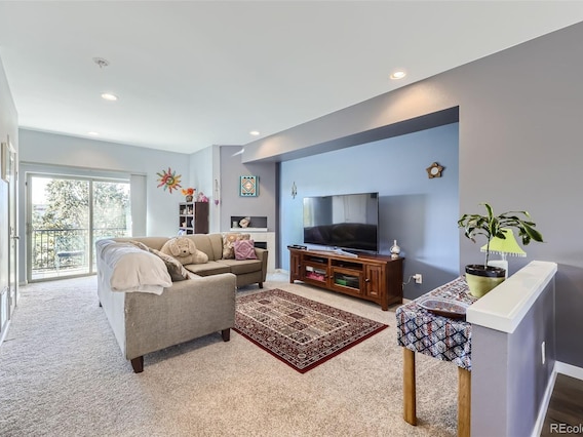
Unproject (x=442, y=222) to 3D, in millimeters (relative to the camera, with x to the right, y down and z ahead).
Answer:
(1770, 42, 3244)

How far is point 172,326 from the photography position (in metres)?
2.17

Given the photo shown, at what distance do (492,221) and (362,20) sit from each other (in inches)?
61.4

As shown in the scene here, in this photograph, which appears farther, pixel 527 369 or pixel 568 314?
pixel 568 314

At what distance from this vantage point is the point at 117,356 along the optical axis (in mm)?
2230

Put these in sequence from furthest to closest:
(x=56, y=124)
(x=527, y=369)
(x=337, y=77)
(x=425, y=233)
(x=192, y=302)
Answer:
(x=56, y=124), (x=425, y=233), (x=337, y=77), (x=192, y=302), (x=527, y=369)

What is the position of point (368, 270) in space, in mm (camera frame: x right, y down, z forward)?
(960, 643, 3432)

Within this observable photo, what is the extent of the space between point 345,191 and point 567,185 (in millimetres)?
2570

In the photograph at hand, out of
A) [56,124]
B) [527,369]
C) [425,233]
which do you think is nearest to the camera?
[527,369]

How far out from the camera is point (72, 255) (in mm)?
5054

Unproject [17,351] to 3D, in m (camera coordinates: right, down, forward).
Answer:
(-2.32, 1.12, 2.30)

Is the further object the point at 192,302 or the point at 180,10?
the point at 192,302

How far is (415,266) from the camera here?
351 cm

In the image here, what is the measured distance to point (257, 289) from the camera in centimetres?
416

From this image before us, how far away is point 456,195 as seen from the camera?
10.2ft

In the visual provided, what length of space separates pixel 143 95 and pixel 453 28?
10.1 feet

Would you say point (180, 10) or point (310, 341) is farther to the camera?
point (310, 341)

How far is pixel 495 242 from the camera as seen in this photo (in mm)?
1534

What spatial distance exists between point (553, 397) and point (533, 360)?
75cm

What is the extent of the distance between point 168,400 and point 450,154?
11.4ft

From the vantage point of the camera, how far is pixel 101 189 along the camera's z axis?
5.30m

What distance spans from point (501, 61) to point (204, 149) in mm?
4897

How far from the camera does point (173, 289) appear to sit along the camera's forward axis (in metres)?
2.17
